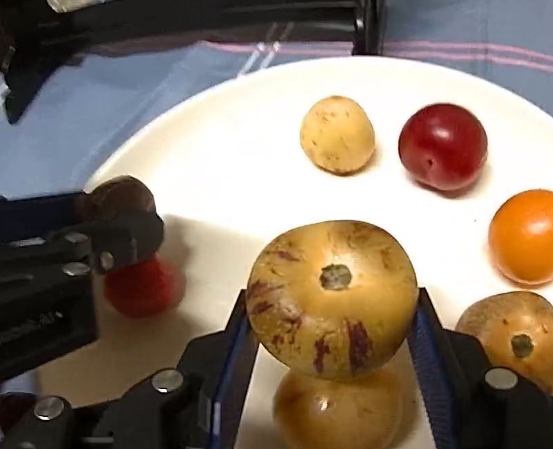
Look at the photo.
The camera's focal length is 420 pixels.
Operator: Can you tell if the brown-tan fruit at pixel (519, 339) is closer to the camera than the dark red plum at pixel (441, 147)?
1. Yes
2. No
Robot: 1.
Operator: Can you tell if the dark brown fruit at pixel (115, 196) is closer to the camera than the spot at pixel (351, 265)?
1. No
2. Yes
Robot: 1.
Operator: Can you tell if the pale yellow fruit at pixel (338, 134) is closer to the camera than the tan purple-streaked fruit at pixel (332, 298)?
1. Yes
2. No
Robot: 2.
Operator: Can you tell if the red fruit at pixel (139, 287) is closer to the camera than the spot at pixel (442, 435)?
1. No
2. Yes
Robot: 1.
